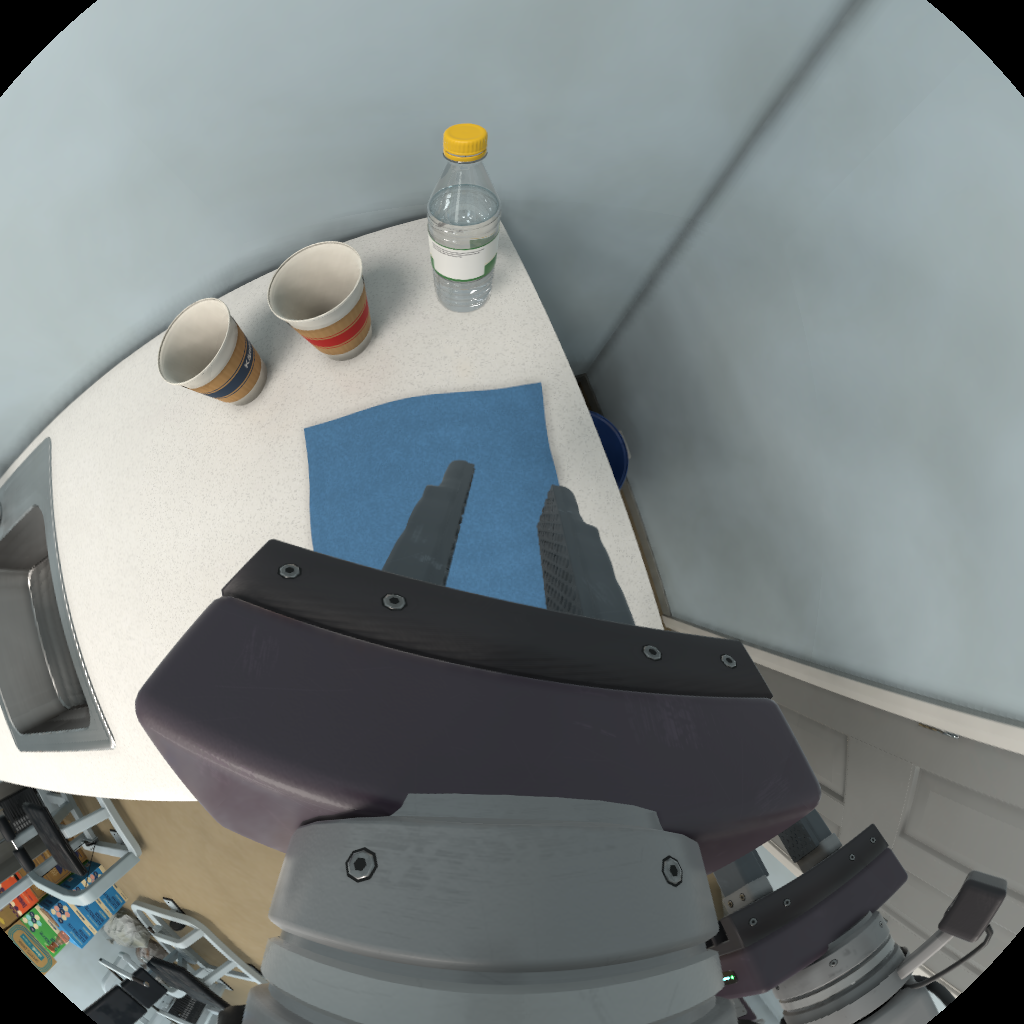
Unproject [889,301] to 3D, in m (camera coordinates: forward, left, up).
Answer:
(0.281, -0.469, 0.261)

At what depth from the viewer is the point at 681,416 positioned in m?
0.870

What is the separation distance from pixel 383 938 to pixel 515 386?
16.09 inches

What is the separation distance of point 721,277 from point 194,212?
787 mm

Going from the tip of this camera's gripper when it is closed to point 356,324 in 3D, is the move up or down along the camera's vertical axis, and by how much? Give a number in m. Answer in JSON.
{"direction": "up", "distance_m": 0.168}

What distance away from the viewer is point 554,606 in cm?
12.5

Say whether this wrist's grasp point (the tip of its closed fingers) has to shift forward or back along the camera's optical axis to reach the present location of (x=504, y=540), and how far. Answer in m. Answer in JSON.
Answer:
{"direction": "forward", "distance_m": 0.195}

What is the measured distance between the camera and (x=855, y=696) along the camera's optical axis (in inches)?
19.20

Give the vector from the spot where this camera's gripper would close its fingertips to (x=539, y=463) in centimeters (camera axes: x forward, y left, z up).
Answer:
(20.3, -2.9, 4.1)

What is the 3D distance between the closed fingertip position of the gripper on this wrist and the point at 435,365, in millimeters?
262

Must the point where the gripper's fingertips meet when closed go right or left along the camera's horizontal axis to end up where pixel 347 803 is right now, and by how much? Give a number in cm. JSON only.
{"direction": "left", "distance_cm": 1.6}

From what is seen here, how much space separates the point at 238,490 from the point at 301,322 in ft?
0.657

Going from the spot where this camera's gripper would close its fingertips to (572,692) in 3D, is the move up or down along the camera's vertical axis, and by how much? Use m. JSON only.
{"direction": "down", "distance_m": 0.036}

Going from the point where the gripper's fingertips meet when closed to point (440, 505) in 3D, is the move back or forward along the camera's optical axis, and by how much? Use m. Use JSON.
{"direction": "back", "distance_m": 0.056}

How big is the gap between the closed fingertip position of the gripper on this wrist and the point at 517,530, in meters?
0.199

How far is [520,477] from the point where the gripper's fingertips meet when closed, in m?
0.204

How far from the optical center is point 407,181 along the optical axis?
339 millimetres

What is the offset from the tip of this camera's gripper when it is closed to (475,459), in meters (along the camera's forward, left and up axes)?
(0.198, 0.033, 0.044)

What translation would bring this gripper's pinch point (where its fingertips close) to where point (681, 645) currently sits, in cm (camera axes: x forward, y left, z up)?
(-10.9, -3.9, -3.6)

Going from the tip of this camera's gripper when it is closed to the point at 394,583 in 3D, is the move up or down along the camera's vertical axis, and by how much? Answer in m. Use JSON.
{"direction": "down", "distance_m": 0.021}
